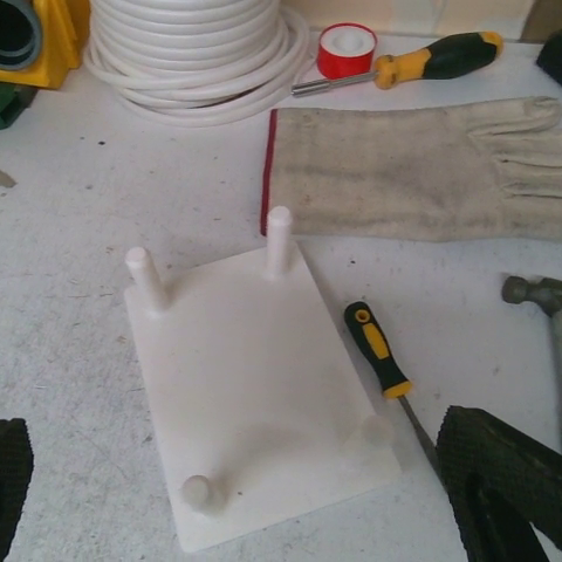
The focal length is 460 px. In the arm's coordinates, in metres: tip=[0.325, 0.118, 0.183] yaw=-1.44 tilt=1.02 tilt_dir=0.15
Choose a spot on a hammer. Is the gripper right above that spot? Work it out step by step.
Hammer: at (559, 299)
Spot straight below the gripper: (238, 507)
Offset right in the picture ≈ 0.199 m
Offset up in the picture ≈ 0.115 m
Picture right, in the arm's axes = (cos(yaw), sin(yaw)) = (cos(-1.44), sin(-1.44)) = (0.130, -0.991)
Picture up, in the arm's axes = (-sin(yaw), cos(yaw)) = (0.991, 0.130)
Move = offset right × picture right + offset up × picture up = 0.199 × (0.130, -0.991) + 0.115 × (0.991, 0.130) = (0.140, -0.182) m
Goal = tip + move = (0.325, 0.118) + (0.140, -0.182) = (0.465, -0.064) m
Distance to move = √(0.140² + (-0.182)²) = 0.230 m
Lined up (within 0.02 m)? 0.230 ≥ 0.02, so no
